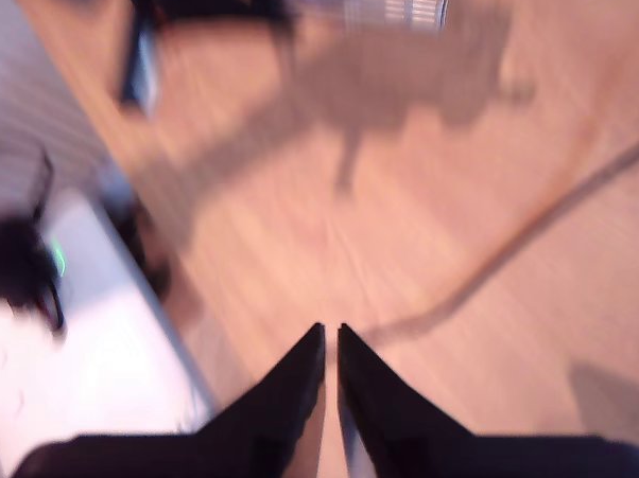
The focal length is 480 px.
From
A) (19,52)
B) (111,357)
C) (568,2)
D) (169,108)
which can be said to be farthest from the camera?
(19,52)

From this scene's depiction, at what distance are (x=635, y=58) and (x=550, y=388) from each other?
224mm

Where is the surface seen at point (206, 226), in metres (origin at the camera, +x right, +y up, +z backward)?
(-0.099, 0.011, -0.425)

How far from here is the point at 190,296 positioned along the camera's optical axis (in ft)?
1.36

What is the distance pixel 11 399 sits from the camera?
0.46 m

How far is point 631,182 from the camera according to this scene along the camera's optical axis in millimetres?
304

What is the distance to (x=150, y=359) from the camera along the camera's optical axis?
0.41 meters

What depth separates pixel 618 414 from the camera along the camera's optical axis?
0.28 m

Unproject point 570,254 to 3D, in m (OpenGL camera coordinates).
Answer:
(0.160, -0.010, -0.308)

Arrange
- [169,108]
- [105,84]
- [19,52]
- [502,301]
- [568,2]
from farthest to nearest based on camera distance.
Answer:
[19,52], [105,84], [169,108], [568,2], [502,301]

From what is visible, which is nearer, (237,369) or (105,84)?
(237,369)

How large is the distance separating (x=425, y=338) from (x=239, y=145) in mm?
234

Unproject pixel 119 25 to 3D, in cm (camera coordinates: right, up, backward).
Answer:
(-22.5, 24.1, -54.6)

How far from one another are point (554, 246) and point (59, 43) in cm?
58.3

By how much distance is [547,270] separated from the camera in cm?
31.1

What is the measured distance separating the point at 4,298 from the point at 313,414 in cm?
43.2

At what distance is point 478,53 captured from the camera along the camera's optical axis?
1.196 ft

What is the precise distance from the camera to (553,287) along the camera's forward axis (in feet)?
1.01

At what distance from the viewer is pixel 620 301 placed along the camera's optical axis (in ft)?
0.96

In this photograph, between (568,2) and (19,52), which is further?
(19,52)

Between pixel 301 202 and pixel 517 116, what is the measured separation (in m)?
0.17

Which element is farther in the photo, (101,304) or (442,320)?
(101,304)

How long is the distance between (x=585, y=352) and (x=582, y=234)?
0.07m
